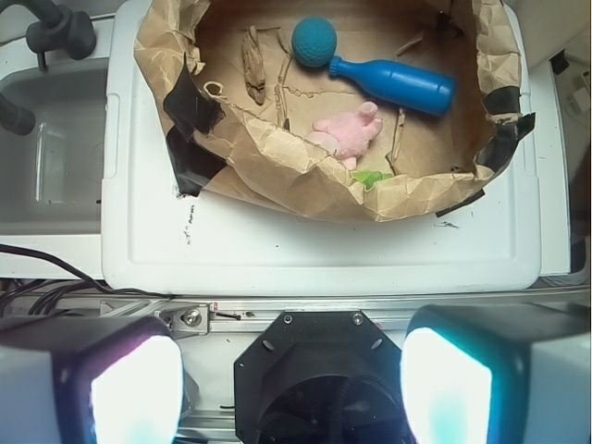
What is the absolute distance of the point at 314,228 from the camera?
26.7 centimetres

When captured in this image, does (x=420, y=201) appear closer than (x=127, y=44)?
Yes

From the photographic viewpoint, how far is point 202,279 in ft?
0.872

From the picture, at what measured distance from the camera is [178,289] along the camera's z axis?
26.6 centimetres

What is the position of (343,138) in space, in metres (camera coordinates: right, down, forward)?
(0.051, -0.073, 0.250)

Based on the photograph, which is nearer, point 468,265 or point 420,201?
point 420,201

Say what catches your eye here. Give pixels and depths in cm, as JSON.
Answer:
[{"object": "chip", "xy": [254, 62], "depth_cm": 25.7}]

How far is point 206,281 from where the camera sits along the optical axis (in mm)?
266

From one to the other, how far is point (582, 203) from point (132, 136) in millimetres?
431

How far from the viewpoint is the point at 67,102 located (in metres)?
0.290

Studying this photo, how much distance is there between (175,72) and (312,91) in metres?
0.134

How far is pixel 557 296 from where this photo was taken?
0.259 meters

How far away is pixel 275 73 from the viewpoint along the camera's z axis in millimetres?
276

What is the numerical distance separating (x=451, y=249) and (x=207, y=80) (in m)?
0.267

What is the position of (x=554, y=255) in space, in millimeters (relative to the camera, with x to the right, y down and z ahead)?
(254, 27, 262)

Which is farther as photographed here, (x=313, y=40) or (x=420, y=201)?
(x=313, y=40)

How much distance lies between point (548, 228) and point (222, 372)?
1.068ft

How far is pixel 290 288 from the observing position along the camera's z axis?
26.4 centimetres
